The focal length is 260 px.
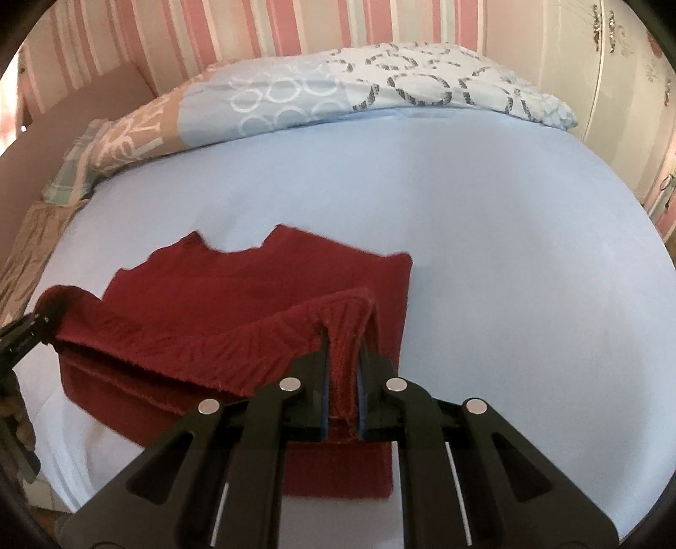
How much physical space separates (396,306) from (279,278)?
0.134m

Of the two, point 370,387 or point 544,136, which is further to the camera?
point 544,136

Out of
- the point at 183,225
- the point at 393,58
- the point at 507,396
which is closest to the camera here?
the point at 507,396

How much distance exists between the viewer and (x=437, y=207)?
35.1cm

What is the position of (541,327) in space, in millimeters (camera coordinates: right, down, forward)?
(227, 65, 221)

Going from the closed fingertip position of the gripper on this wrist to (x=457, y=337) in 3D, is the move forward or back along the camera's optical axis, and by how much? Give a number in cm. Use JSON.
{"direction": "forward", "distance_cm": 10.6}

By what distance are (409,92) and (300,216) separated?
1.489 feet

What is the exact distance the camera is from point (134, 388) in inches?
6.49

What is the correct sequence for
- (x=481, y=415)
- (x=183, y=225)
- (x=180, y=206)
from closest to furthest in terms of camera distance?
1. (x=481, y=415)
2. (x=183, y=225)
3. (x=180, y=206)

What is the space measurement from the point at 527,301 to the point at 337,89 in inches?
23.84

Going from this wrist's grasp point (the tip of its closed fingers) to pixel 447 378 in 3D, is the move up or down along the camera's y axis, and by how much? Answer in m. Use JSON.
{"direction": "down", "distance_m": 0.064}

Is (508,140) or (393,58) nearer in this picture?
(508,140)

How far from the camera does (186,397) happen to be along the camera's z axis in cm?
16.4

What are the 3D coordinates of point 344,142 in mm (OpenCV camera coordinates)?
(13, -269, 505)

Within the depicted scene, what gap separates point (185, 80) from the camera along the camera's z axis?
1152 mm

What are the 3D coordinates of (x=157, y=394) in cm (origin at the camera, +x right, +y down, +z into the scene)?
(-15.3, 10.5, 16.3)

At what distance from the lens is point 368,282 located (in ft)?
0.890

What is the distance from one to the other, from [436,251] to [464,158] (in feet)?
0.846

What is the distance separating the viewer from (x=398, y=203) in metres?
0.365

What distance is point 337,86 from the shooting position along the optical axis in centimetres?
53.0

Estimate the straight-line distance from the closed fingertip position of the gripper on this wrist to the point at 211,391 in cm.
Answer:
11.8

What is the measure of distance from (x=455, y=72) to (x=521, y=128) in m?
0.256

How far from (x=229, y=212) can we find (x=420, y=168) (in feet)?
1.104

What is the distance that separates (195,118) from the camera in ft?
1.859

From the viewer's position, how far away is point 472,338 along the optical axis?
0.763ft

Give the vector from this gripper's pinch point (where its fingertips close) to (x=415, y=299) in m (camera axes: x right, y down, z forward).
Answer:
(0.081, -0.005, 0.140)

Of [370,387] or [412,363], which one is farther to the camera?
[412,363]
